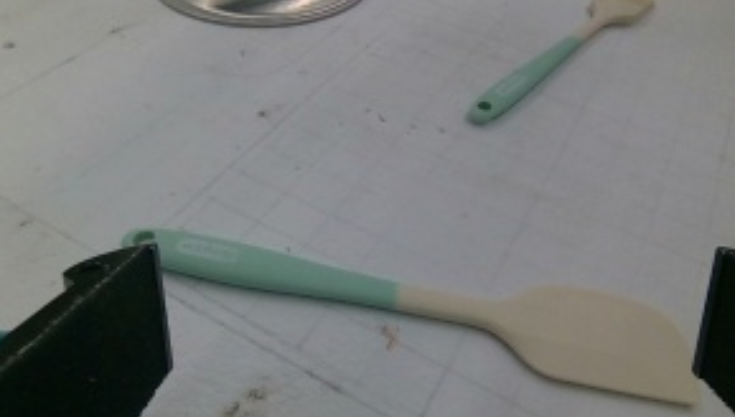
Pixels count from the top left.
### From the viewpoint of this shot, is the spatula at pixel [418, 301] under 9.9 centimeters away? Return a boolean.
False

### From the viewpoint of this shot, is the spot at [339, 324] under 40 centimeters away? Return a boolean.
True

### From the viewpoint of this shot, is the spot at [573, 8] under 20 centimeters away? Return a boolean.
False

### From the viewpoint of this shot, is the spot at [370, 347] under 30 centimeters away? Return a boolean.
True

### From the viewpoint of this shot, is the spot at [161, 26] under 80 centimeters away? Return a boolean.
True

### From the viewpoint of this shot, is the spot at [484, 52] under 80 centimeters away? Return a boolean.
True

